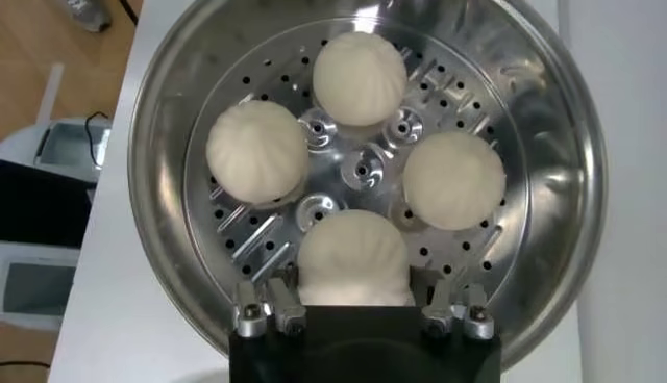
more remote of point (x=183, y=301) and point (x=468, y=87):
point (x=468, y=87)
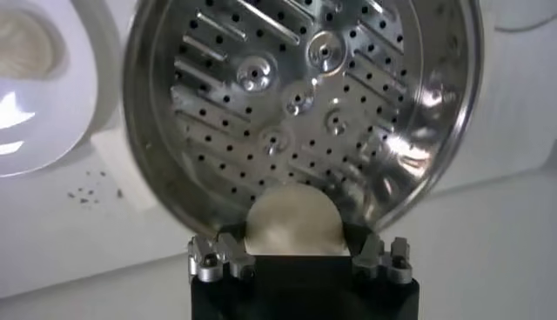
more remote of point (x=12, y=130) and point (x=303, y=68):
point (x=12, y=130)
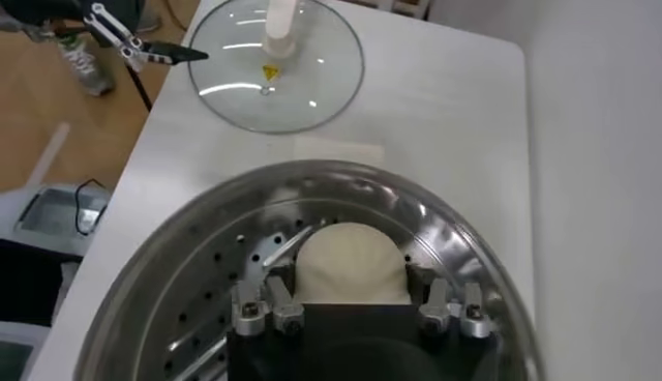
more remote of point (x=345, y=89) and point (x=62, y=321):
point (x=345, y=89)
